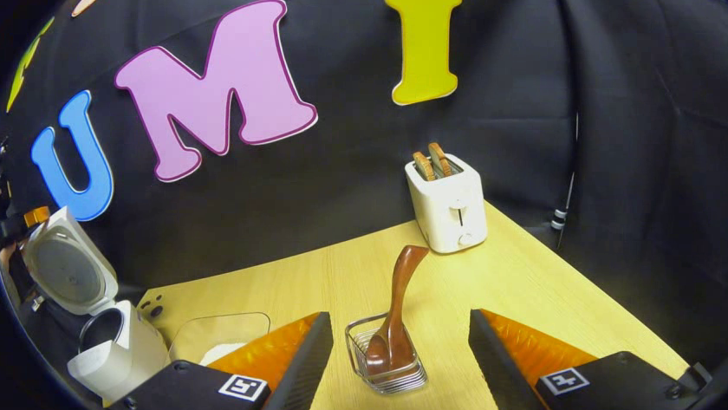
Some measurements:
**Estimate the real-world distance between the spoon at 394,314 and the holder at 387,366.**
7.0 centimetres

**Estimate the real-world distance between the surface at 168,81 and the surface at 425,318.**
64.0 centimetres

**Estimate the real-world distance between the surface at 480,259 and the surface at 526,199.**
30.9 centimetres

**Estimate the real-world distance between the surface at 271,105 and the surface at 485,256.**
50.8 centimetres

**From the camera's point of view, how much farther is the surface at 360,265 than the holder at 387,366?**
32.9 centimetres

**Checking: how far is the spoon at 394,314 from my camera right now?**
29.2 centimetres

